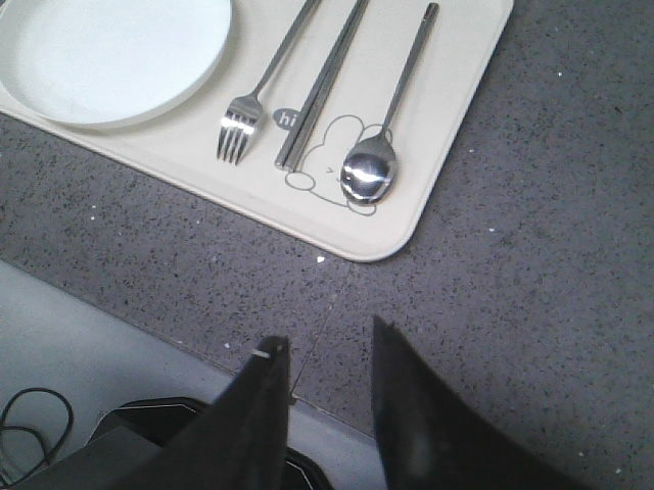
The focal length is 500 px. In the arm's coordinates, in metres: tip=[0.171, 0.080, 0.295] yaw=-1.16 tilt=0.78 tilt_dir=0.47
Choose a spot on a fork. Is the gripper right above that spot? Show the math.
Fork: at (250, 103)
Where the gripper would land: (359, 424)
Gap right in the image ~ -0.065 m
Gap up in the image ~ 0.213 m
Image right, in the arm's axes = (cos(yaw), sin(yaw)) = (cos(-1.16), sin(-1.16)) = (0.399, -0.917)
Image up, in the arm's axes = (-sin(yaw), cos(yaw)) = (0.917, 0.399)
Move = gap right * image right + gap up * image up = -0.065 * (0.399, -0.917) + 0.213 * (0.917, 0.399) = (0.169, 0.145) m
New position = tip + move = (0.171, 0.080) + (0.169, 0.145) = (0.340, 0.225) m
Length of the move = sqrt(0.169**2 + 0.145**2) = 0.223 m
Lined up (within 0.02 m)? 0.223 >= 0.02, so no
